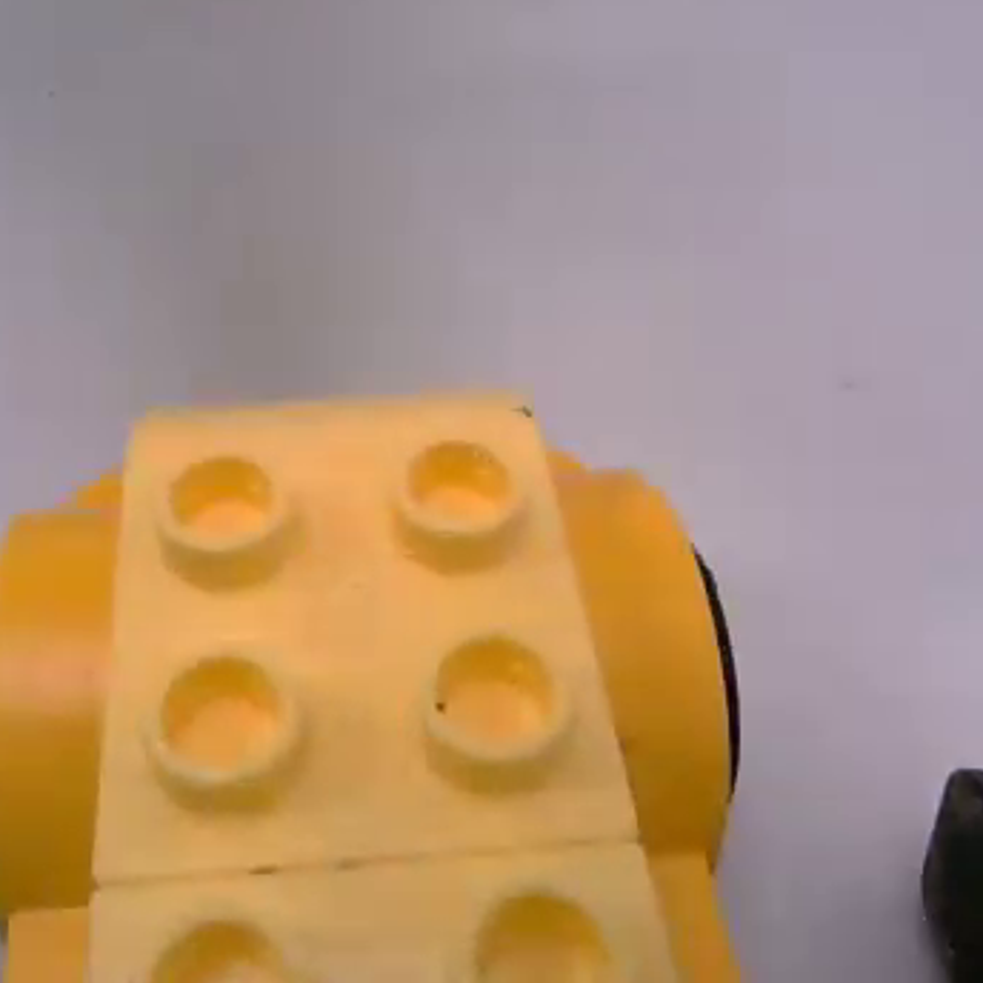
Looking at this photo, what's the depth of the yellow block at [358, 675] in meters? Roughly is fine. Just the number.
0.07
What's the actual width across the yellow block at [358, 675] in meters? Roughly is fine. Just the number.
0.03
